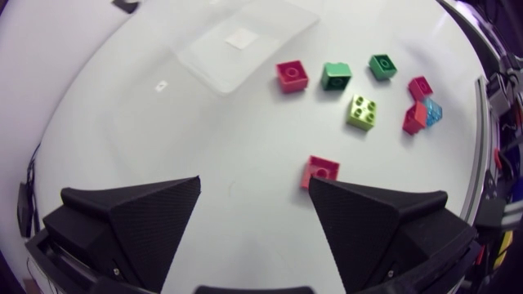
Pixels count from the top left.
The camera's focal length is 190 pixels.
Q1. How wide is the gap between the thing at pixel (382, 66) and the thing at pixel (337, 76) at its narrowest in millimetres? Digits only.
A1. 53

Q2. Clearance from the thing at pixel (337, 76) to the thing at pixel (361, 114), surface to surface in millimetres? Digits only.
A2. 21

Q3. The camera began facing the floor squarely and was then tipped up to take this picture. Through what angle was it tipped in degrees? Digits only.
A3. 16

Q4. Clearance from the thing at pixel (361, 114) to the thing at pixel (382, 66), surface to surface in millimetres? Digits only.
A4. 53

